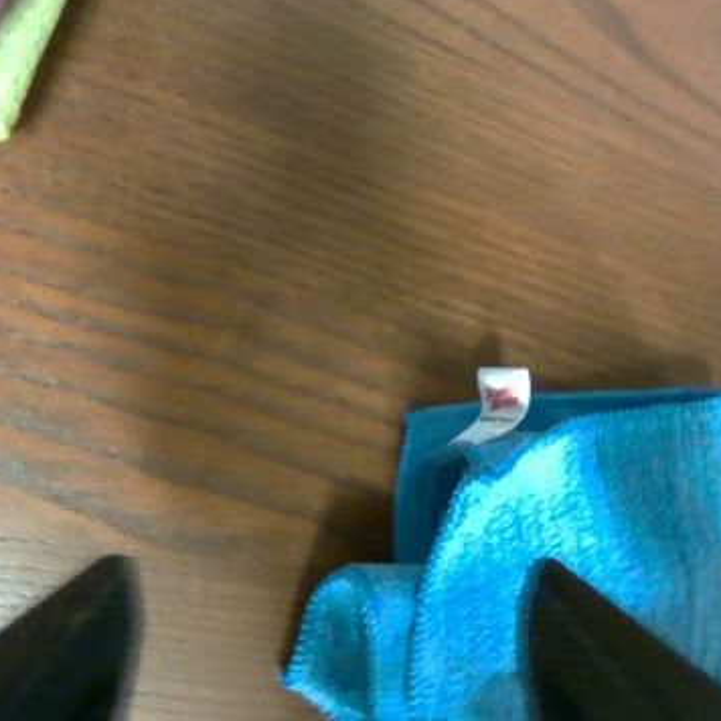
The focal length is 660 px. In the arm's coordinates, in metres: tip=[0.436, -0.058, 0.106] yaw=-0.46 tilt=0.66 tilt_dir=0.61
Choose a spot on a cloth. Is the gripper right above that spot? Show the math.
Cloth: at (602, 539)
Where the gripper would land: (190, 505)
Offset right in the image: about 0.125 m
Offset up in the image: about -0.011 m
Image right, in the arm's axes = (cos(yaw), sin(yaw)) = (cos(-0.46), sin(-0.46)) = (0.896, -0.444)
Image up, in the arm's axes = (-sin(yaw), cos(yaw)) = (0.444, 0.896)
Move = offset right * image right + offset up * image up = 0.125 * (0.896, -0.444) + (-0.011) * (0.444, 0.896) = (0.107, -0.065) m
Target = tip + move = (0.436, -0.058) + (0.107, -0.065) = (0.543, -0.123) m
Distance to move = sqrt(0.107^2 + (-0.065)^2) = 0.125 m
Lined up (within 0.02 m)? 0.125 >= 0.02, so no
